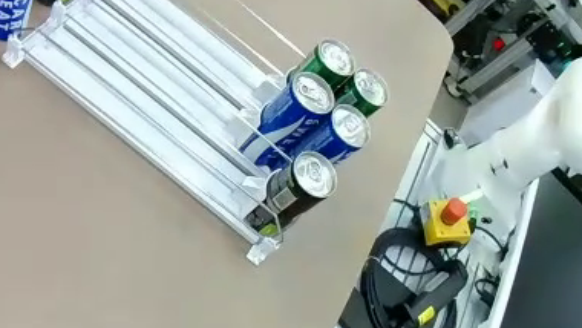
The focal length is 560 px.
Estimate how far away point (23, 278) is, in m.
0.515
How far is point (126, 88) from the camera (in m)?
0.629
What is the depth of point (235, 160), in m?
0.659
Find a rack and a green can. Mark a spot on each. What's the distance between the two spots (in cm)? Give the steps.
Rack: pixel (172, 88), depth ≈ 65.6 cm
Green can: pixel (366, 91), depth ≈ 60.5 cm
Difference across the image ≈ 22.6 cm
Depth difference = 65.6 − 60.5 = 5.1 cm
Distance = √(difference across the image² + depth difference²) = √(22.6² + 5.1²) = 23.2 cm
